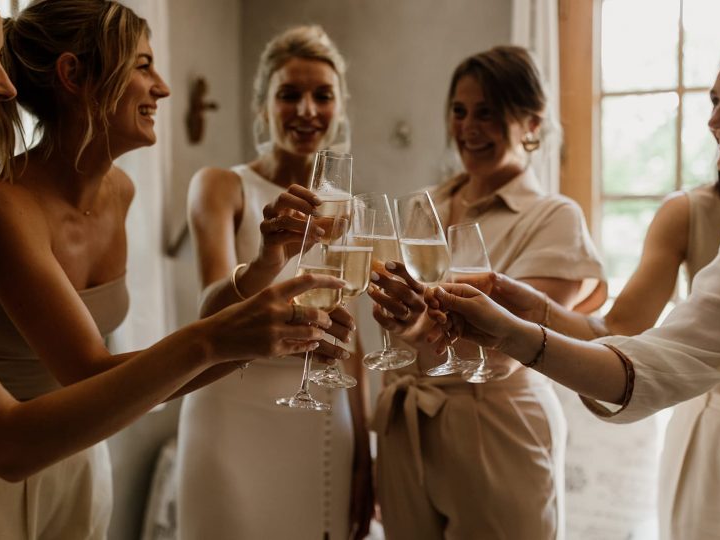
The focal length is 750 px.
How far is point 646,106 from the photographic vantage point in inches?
121

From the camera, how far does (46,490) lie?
58.5 inches

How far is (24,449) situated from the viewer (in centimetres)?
103

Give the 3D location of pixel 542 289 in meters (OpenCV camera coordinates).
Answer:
(0.44, 0.05, 1.84)

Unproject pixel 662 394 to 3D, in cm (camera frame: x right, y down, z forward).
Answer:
(56, 23, 140)

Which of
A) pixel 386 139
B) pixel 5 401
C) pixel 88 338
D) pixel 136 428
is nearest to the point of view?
pixel 5 401

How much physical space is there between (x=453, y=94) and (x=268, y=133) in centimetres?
63

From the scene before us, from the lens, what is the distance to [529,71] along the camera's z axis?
6.44 feet

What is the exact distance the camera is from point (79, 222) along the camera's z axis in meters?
1.55

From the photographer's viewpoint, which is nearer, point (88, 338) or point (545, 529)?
point (88, 338)

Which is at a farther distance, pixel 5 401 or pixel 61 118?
pixel 61 118

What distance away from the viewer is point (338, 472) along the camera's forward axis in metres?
2.01

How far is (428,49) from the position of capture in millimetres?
3337

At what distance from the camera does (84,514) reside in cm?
155

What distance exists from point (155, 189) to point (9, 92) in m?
1.44

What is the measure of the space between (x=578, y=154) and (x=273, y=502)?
1932 mm

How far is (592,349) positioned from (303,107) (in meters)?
1.06

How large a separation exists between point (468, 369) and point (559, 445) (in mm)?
583

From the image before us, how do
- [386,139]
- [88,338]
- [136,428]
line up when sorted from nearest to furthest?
[88,338], [136,428], [386,139]

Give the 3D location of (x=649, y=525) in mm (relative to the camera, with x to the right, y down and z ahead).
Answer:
(1043, 921, 2729)

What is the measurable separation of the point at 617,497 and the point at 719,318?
1.52 m

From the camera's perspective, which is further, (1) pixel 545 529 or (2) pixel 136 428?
(2) pixel 136 428

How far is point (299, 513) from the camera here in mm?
1992
